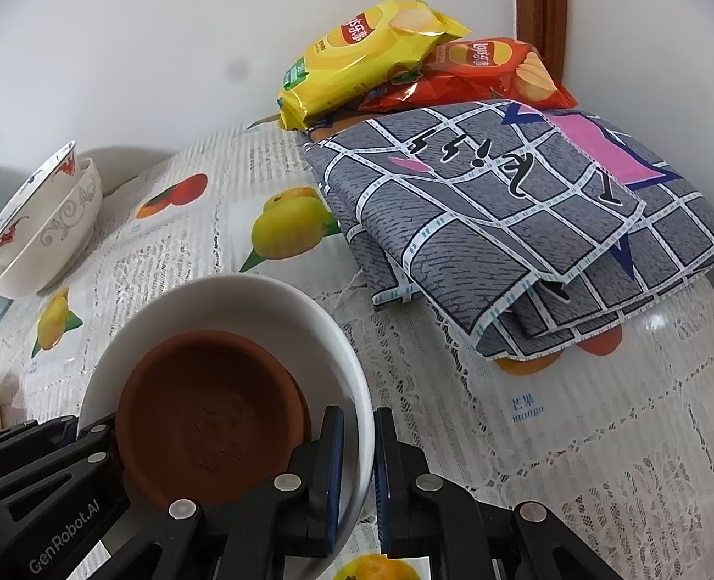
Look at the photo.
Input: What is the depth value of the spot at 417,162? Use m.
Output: 0.193
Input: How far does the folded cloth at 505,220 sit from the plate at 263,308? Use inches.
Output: 4.9
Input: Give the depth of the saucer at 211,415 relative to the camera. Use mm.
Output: 118
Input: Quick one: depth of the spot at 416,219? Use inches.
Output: 5.2
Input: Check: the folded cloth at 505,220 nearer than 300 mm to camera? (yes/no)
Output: Yes.
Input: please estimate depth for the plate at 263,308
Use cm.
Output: 12.8
